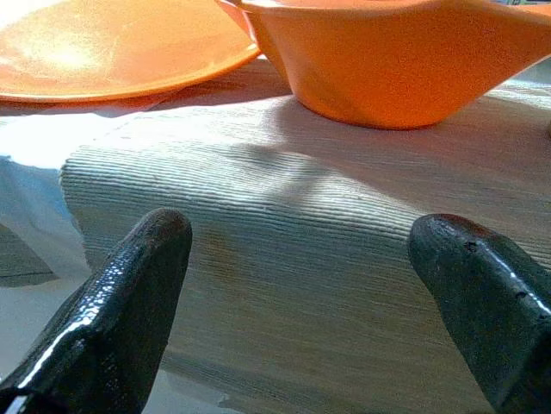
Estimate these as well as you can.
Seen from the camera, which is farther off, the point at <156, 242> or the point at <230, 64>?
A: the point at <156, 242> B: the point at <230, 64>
B
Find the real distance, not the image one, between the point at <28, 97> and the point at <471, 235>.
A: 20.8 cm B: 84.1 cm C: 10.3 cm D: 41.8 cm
A
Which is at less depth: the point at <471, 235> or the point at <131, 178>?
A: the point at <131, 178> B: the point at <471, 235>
B
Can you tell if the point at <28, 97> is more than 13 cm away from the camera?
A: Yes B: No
A
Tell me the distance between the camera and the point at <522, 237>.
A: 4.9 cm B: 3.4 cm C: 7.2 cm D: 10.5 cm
D
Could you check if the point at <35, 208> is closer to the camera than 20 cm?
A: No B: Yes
B
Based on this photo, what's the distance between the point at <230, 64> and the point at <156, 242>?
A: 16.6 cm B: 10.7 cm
A
